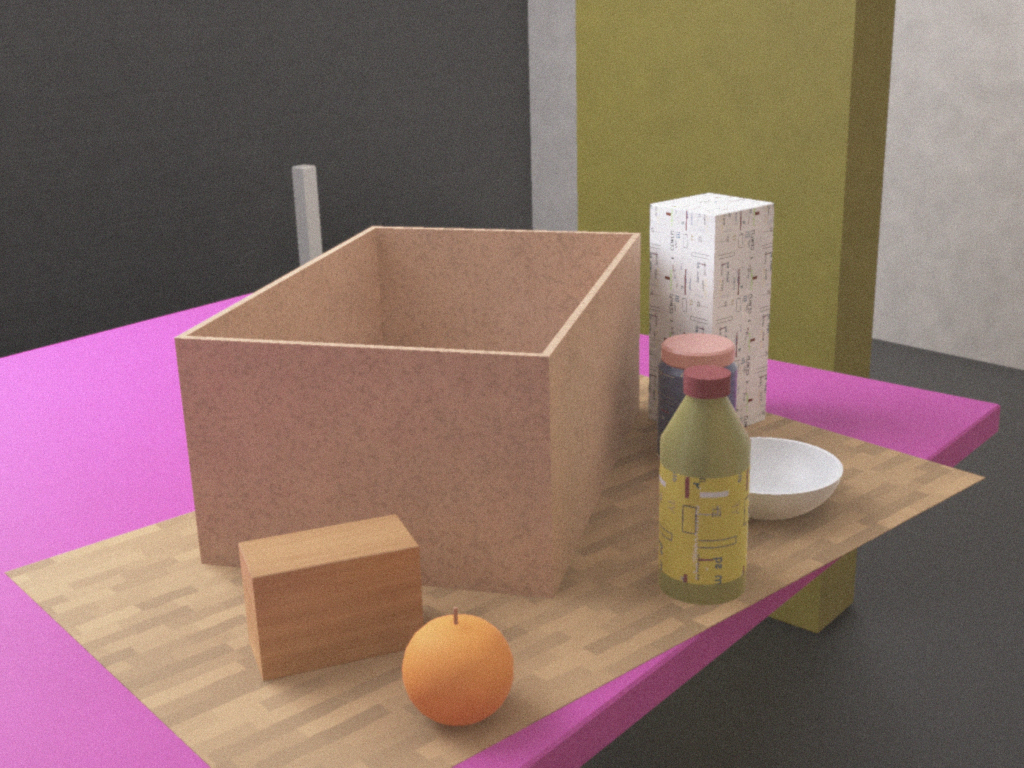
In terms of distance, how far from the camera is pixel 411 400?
0.79 metres

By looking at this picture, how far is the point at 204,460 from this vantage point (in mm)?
847

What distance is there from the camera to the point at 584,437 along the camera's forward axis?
0.89 m

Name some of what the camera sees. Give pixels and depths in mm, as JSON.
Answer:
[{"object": "block", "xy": [331, 595], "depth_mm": 726}]

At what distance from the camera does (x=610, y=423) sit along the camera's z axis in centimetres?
100.2

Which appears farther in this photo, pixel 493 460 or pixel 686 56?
pixel 686 56

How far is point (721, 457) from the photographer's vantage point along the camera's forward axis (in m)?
0.77

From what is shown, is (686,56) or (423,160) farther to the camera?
(423,160)

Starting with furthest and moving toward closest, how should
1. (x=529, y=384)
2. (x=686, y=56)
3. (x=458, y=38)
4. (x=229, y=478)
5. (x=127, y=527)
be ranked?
(x=458, y=38), (x=686, y=56), (x=127, y=527), (x=229, y=478), (x=529, y=384)

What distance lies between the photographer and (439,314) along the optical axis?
117.5 centimetres

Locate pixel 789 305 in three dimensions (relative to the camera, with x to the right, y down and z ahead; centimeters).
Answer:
(49.1, -13.9, 214.7)

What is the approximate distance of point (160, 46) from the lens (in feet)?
12.63

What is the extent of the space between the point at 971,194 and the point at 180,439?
3.18 metres

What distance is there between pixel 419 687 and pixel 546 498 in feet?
0.58

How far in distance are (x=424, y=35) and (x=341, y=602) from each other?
4.09 meters

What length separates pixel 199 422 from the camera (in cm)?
83.8

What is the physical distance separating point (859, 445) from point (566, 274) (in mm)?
305

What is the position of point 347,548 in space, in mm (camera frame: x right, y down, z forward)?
(-100, 100, 736)
